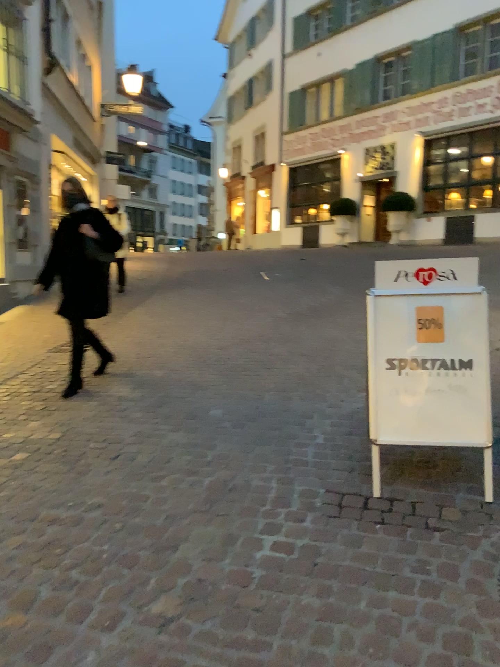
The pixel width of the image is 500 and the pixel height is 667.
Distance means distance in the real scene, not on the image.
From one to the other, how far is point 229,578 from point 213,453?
110cm

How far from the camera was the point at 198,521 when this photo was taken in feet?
7.97

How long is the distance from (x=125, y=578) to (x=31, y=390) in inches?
111

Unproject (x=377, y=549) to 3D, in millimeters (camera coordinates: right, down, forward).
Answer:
(503, 874, 2152)

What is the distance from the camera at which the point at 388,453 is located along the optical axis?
2.87 metres

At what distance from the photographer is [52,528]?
242 centimetres

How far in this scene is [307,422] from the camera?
3463mm

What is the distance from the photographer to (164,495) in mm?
2674

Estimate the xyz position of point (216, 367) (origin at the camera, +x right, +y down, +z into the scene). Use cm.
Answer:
(-29, 36, 479)

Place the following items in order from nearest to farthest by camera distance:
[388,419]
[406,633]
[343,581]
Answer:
[406,633] → [343,581] → [388,419]

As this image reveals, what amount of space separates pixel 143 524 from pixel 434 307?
1.67 m

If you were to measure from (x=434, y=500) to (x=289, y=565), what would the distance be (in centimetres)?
82

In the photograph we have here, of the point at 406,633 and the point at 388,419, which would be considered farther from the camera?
the point at 388,419

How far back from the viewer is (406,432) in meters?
2.57

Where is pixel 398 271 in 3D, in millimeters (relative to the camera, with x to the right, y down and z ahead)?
(730, -269, 2686)

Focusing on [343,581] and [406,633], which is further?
[343,581]

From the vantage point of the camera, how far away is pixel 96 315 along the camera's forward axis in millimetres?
4430

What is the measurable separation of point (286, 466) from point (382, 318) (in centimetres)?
93

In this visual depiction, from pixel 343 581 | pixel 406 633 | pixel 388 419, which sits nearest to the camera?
pixel 406 633

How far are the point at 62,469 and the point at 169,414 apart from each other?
34.5 inches

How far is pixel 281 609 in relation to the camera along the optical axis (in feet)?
6.06

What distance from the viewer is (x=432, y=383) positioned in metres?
2.58

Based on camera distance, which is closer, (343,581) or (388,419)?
(343,581)
